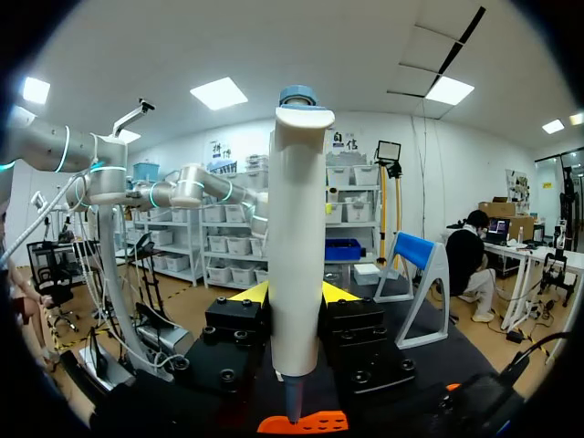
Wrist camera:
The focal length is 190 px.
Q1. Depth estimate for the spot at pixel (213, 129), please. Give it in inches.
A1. Its depth is about 118.7 in.

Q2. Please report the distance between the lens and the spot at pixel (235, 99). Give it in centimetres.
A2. Roughly 217.6 cm.

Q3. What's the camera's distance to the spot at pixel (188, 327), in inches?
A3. Approximately 56.3 in.

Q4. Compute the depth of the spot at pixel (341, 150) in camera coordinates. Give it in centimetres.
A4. Depth: 264.3 cm.

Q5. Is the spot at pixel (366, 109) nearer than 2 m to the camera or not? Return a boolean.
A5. false

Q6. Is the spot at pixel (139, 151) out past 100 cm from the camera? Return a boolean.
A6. true

